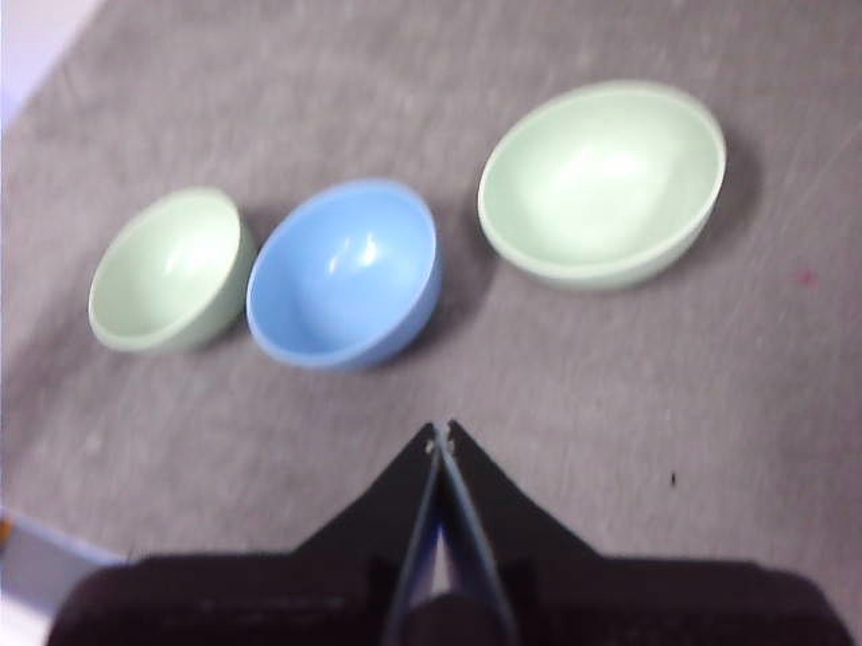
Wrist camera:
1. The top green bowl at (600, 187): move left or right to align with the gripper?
left
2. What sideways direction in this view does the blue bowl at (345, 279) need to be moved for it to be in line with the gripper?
right
